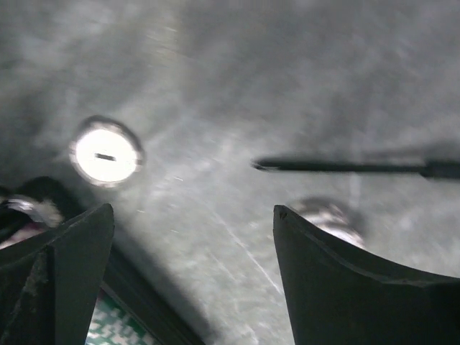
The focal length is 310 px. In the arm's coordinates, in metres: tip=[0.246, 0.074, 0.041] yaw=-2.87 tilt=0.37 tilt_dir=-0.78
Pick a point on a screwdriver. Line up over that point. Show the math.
Screwdriver: at (382, 167)
Spot straight below the gripper: (205, 171)
Offset right in the picture ≈ 0.089 m
Offset up in the picture ≈ 0.016 m
Picture right, in the arm's axes = (cos(yaw), sin(yaw)) = (cos(-2.87), sin(-2.87)) = (-0.963, -0.268)
Picture up, in the arm's axes = (-sin(yaw), cos(yaw)) = (0.268, -0.963)
Move = offset right * picture right + offset up * picture up = 0.089 * (-0.963, -0.268) + 0.016 * (0.268, -0.963) = (-0.081, -0.039) m
Target = tip + move = (0.246, 0.074) + (-0.081, -0.039) = (0.165, 0.035) m
Distance to move = sqrt((-0.081)^2 + (-0.039)^2) = 0.090 m
Lined up before the move (within 0.02 m)? 0.090 >= 0.02, so no
